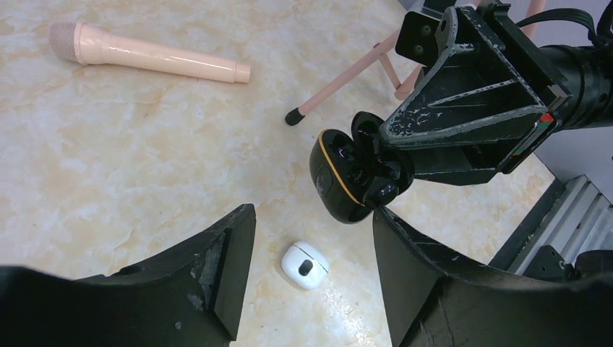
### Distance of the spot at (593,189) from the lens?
0.603 m

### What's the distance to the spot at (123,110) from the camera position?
0.386 m

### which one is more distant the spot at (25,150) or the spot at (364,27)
The spot at (364,27)

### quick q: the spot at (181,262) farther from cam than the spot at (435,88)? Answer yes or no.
No

